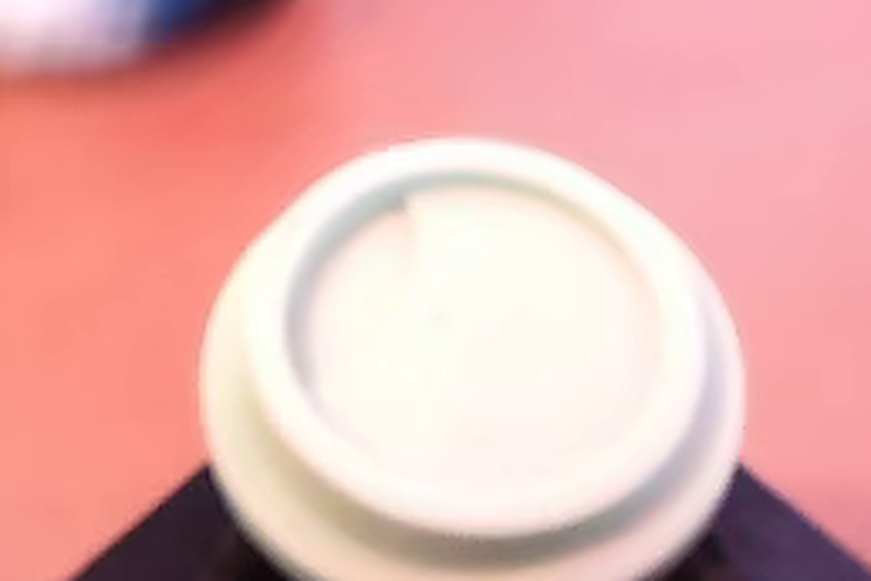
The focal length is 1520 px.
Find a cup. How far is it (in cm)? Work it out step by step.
Location: (474, 386)
Edges: (299, 580), (657, 222)
Size in pixels = √((657 - 299)² + (580 - 222)²) = 506 px
Real size ≈ 3.4 cm
Distance = focal length · real size / size in pixels = 1520 · 3.4 / 506 = 10.2 cm
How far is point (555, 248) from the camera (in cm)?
10.5
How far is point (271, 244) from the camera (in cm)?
10.4
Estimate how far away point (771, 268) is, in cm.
19.4
